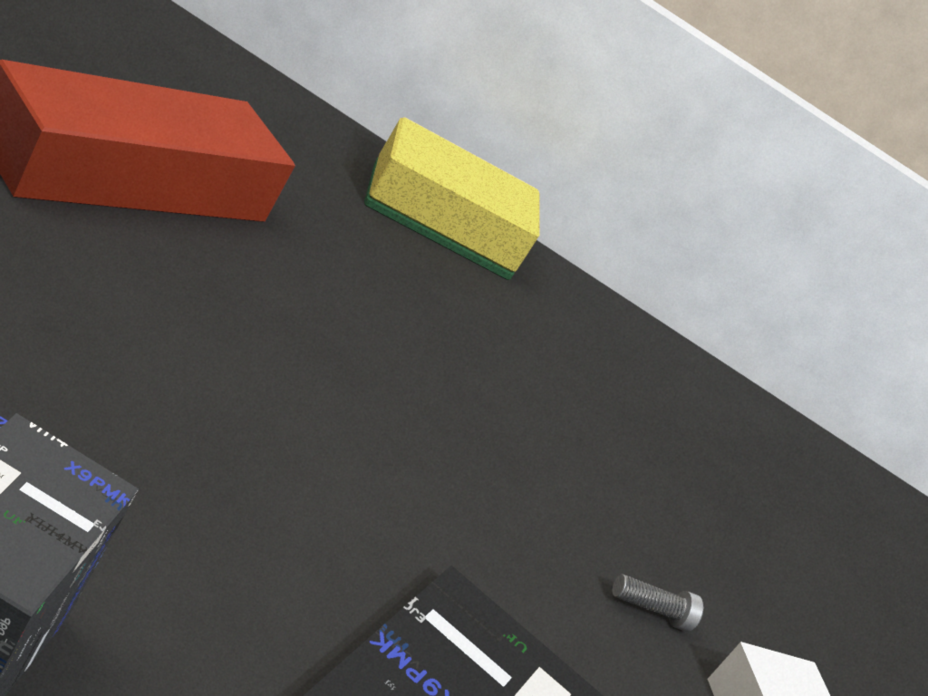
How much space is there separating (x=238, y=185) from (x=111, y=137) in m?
0.087

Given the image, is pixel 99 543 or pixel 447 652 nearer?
pixel 99 543

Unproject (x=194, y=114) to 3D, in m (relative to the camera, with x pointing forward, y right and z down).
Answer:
(0.768, -0.144, -0.125)

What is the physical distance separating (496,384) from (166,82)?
0.283 meters

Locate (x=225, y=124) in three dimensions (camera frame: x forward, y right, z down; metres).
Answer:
(0.777, -0.129, -0.121)

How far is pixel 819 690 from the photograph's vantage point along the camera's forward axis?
671mm

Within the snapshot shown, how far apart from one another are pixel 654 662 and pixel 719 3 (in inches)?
87.94

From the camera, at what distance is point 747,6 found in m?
2.707

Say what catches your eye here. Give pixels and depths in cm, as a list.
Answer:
- bolt (661,602): 68.8 cm

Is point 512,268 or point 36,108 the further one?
point 512,268

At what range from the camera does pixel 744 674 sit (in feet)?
2.161

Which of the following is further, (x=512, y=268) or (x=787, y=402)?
(x=787, y=402)

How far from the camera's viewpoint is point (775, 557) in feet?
2.647

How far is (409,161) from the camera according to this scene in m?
0.874

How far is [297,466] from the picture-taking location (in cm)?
64.6

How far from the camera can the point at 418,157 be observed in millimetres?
887

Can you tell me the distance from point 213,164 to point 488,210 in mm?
198

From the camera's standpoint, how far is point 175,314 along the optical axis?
68.9 cm
